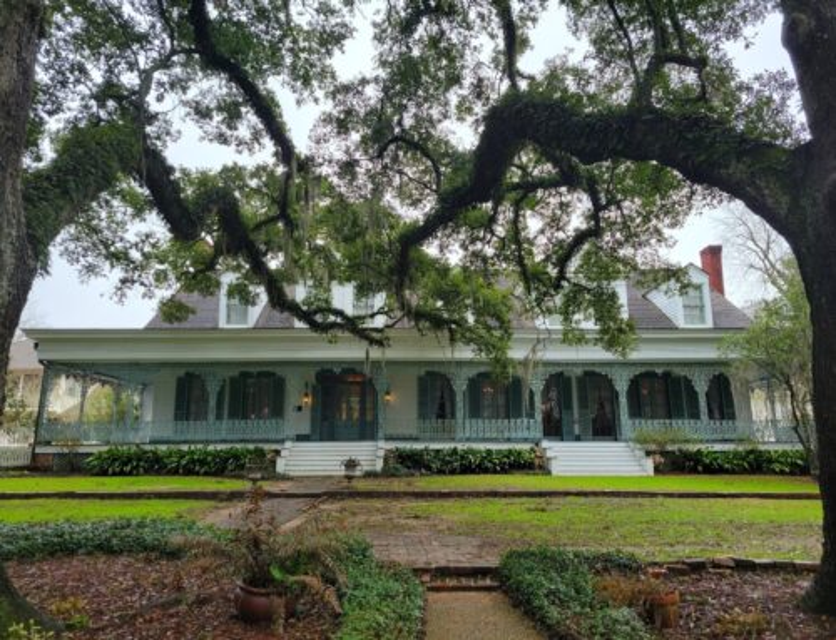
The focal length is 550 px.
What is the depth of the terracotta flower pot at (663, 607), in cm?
399.0
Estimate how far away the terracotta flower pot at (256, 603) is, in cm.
401.2
